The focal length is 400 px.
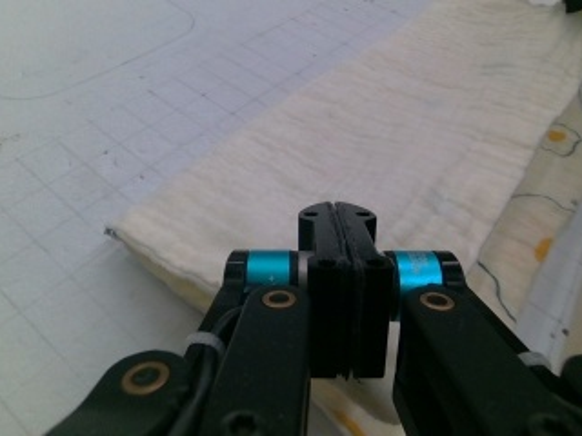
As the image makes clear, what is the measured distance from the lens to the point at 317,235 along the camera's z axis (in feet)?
0.30

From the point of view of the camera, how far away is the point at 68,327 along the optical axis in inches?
5.60

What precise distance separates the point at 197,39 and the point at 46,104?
0.11 metres

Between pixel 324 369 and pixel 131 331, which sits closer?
pixel 324 369

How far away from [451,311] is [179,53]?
0.807 ft

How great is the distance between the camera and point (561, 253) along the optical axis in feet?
0.63

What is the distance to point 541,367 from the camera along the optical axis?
0.06m

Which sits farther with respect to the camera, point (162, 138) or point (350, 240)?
point (162, 138)

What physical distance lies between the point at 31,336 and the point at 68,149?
9.6 centimetres

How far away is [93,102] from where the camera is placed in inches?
8.57

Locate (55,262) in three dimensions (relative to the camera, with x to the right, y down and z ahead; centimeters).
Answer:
(-9.4, 1.8, 15.7)

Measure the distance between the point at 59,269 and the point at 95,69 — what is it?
0.451ft

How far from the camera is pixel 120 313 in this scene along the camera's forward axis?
5.82 inches

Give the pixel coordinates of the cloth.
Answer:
(419, 137)

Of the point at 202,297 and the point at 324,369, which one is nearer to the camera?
the point at 324,369

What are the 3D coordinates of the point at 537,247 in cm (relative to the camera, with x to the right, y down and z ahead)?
(12.1, 1.5, 19.1)

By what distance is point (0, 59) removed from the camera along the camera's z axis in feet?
0.76

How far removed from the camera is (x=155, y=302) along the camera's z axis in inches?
5.98
